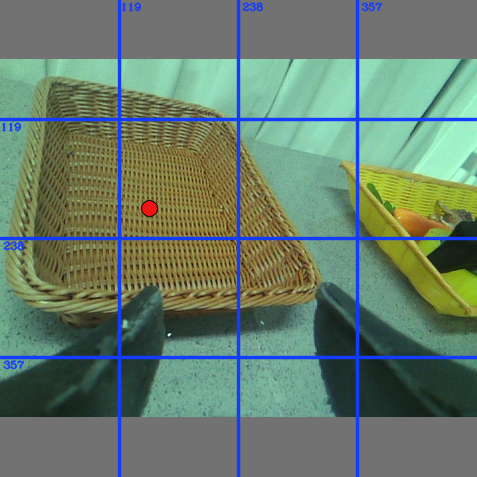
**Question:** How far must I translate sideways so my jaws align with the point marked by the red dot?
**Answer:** Should be 9.2 cm to the left.

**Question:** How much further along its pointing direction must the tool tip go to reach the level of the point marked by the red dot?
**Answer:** I'd say 27.9 cm.

